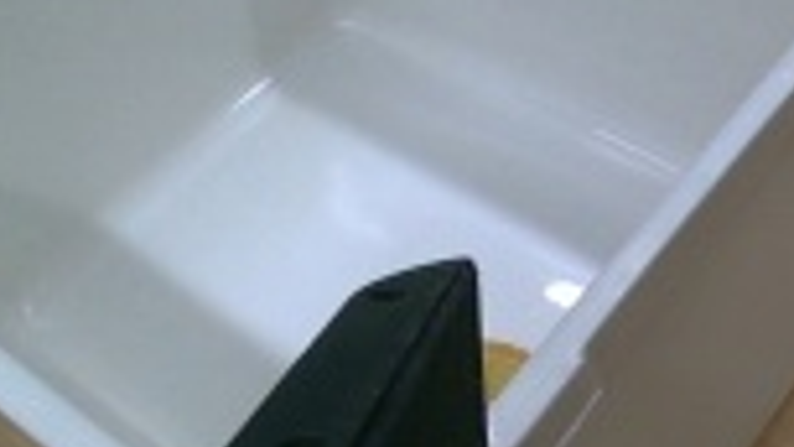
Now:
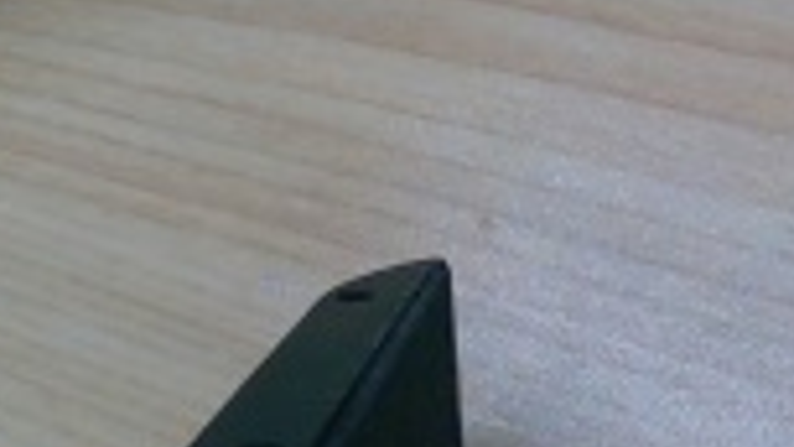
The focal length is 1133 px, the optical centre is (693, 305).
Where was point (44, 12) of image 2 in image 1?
out of view
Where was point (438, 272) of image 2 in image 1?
on the gripper
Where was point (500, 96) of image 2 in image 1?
out of view
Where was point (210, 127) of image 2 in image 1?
out of view
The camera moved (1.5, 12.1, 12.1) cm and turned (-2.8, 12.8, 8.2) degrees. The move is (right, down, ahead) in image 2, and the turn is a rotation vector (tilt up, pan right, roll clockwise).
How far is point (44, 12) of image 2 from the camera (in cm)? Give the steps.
Same point in image 1: out of view, so can't triangulate
Depth by eye ~ 13.6 cm
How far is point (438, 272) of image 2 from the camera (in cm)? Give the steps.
Same point in image 1: it moves with the camera, so can't triangulate
Depth by eye ~ 9.2 cm
